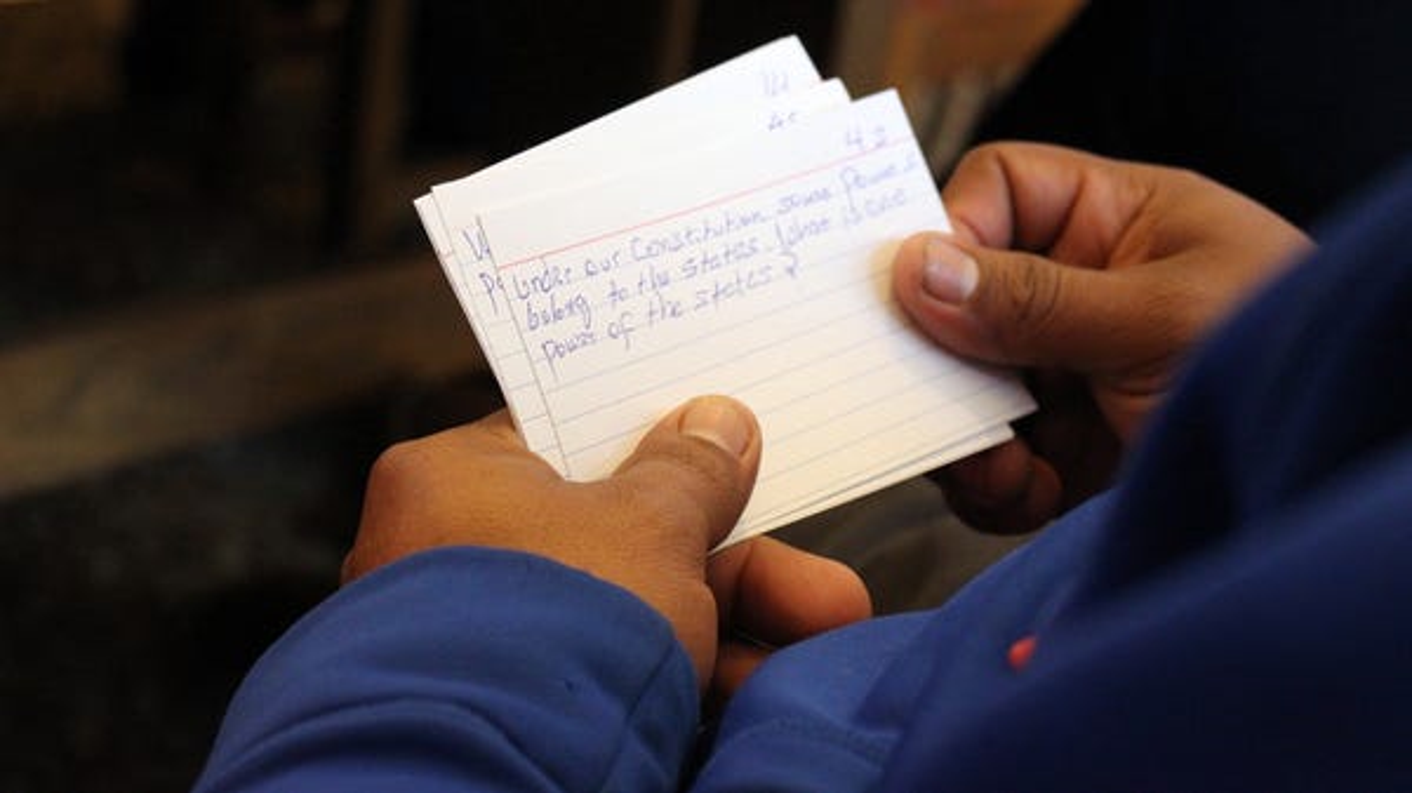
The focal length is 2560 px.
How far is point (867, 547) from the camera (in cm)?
62.4
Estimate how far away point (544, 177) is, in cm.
54.3
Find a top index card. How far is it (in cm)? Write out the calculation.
Position in the image: (737, 314)
Edge pixels: (469, 285), (1024, 394)
Apparent size = sqrt((1024 - 469)^2 + (394 - 285)^2) = 566 px
Physical size: about 12.3 cm
Distance from the camera = focal length * physical size / apparent size = 2560 * 12.3 / 566 = 55.6 cm
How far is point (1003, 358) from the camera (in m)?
0.586
